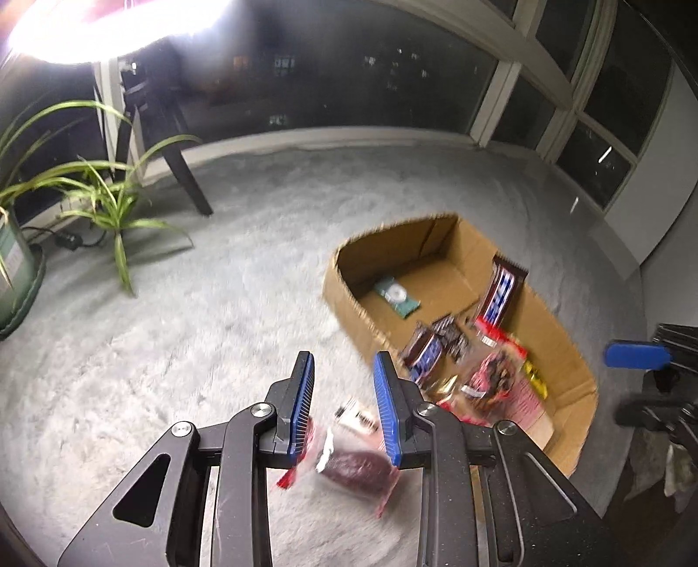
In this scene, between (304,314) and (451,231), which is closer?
(304,314)

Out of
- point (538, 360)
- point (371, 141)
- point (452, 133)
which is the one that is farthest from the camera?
point (452, 133)

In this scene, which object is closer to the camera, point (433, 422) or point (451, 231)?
point (433, 422)

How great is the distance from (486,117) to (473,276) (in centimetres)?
65.5

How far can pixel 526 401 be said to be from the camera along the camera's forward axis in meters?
0.171

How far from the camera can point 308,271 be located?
0.864 ft

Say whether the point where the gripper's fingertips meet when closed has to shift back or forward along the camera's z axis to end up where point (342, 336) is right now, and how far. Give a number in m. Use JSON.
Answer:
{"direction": "forward", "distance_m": 0.097}

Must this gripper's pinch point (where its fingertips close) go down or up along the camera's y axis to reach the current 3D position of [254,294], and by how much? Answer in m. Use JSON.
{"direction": "up", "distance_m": 0.031}

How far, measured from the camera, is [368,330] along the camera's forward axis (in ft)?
0.561

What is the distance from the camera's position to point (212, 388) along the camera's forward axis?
17.9cm

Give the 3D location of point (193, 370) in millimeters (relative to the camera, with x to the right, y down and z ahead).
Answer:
(-120, 64, 183)

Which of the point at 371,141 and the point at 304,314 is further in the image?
the point at 371,141

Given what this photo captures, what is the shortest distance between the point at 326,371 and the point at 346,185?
0.274 metres

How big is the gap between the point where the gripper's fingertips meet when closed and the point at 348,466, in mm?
76

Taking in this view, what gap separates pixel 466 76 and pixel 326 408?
778 millimetres

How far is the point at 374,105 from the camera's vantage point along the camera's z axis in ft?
1.522

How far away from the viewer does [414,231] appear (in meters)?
0.250

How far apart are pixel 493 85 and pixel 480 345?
784mm

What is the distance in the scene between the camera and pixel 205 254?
25.2 centimetres

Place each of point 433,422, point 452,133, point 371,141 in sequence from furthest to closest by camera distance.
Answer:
point 452,133
point 371,141
point 433,422

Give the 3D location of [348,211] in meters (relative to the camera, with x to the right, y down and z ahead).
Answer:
(0.005, -0.100, 0.333)

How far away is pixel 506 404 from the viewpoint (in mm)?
166

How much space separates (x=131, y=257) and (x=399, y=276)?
0.300 meters

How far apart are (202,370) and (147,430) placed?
7.2 centimetres

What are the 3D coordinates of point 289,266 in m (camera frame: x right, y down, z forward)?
(-0.055, -0.023, 0.262)

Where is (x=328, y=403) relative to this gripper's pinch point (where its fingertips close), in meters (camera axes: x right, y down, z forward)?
(-0.012, 0.051, 0.060)

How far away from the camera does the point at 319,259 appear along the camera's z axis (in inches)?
10.84
